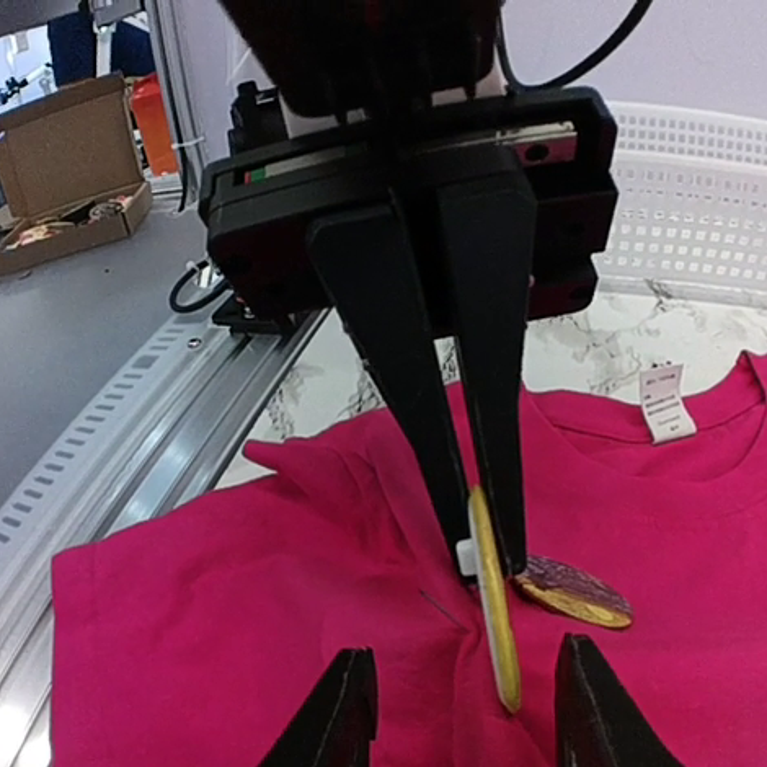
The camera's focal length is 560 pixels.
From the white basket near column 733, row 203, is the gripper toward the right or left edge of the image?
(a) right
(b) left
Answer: b
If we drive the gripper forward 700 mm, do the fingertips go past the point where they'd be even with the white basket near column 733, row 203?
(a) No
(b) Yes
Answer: b
